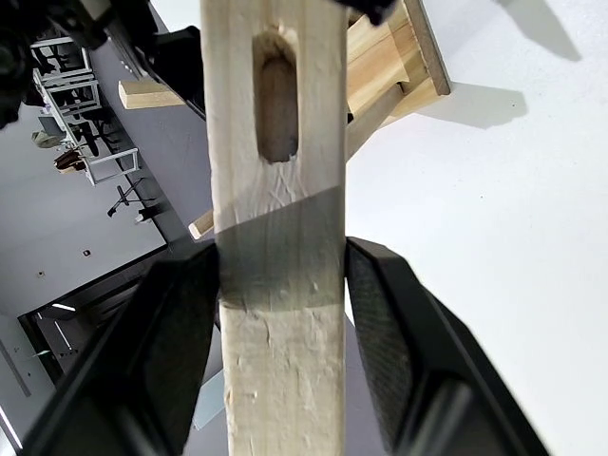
I need to know which is nearer the camera, the leg at x=275, y=237 or pixel x=455, y=118.
Answer:
the leg at x=275, y=237
Pixel x=468, y=229 is how far from the camera in cm?
Answer:
29.7cm
How far does the camera sit from pixel x=327, y=32 in cm?
Answer:
8.6cm
How far away from the viewer does pixel x=362, y=257 sit in cm?
Answer:
8.5cm
Find the distance between pixel x=229, y=118 and the camera. Measure in cm.
Answer:
8.8cm
How distant is pixel x=362, y=257 from the leg at x=275, y=237 in cm?
Answer:
2.7cm
dist pixel x=318, y=231 to pixel x=332, y=97 in cm?
Answer:
4.1cm
